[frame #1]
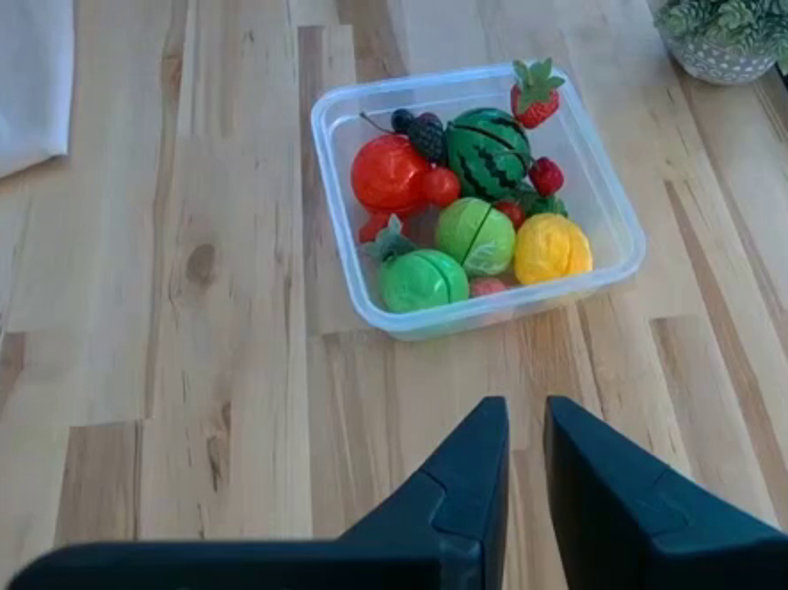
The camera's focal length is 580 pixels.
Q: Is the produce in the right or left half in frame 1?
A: right
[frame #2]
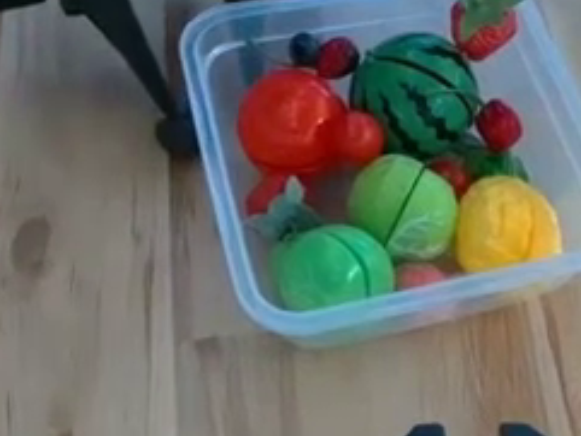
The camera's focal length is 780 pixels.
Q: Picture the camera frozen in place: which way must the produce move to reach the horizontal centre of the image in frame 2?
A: left
